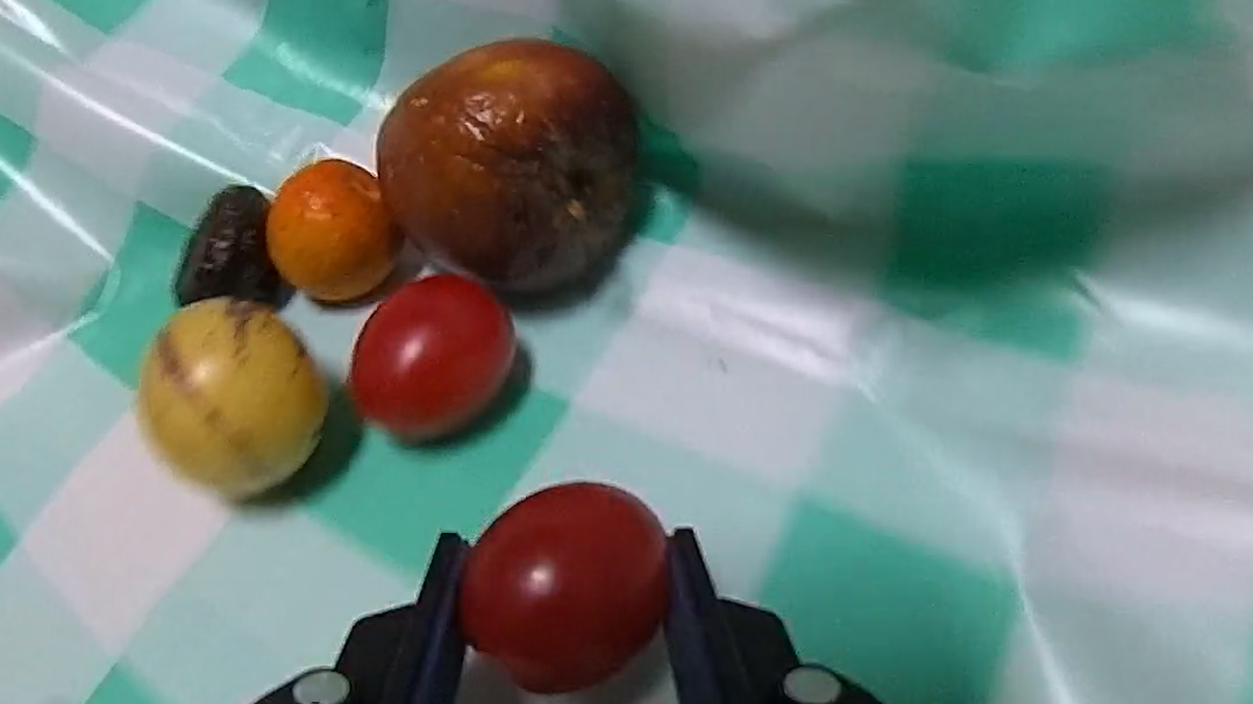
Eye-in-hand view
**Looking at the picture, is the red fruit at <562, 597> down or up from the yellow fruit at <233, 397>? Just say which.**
down

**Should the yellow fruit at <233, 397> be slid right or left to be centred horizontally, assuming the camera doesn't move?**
right

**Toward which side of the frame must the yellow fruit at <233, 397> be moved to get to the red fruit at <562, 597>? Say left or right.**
right

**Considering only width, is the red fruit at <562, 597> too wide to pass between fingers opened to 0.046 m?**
no

